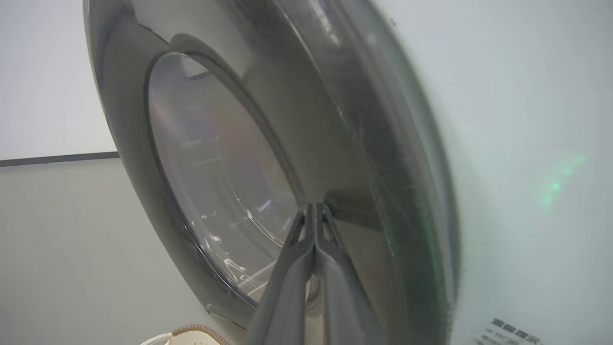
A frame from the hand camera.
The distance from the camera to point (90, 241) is 78.8cm.
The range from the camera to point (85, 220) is 88.1cm.
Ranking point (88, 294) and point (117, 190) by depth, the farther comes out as point (117, 190).
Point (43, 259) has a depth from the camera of 71.1cm.
